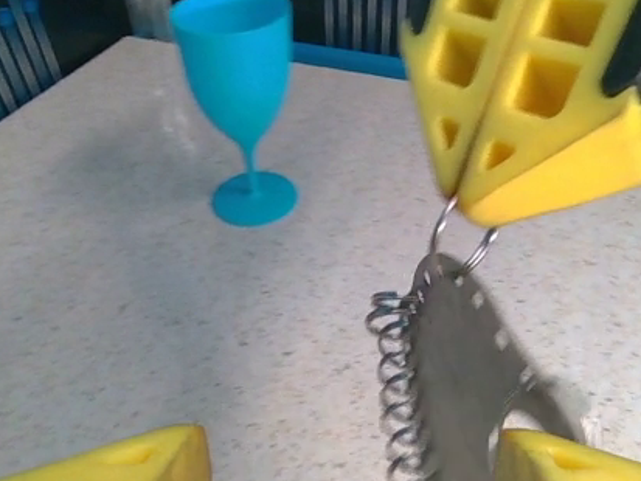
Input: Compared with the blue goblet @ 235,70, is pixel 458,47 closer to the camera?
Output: Yes
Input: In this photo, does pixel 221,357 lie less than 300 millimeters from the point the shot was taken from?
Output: No
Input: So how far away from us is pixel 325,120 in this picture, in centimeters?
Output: 61.7 centimeters
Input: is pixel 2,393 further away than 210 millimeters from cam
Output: Yes
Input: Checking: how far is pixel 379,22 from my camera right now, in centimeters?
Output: 71.2 centimeters
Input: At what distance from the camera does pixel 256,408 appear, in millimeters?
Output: 373 millimeters
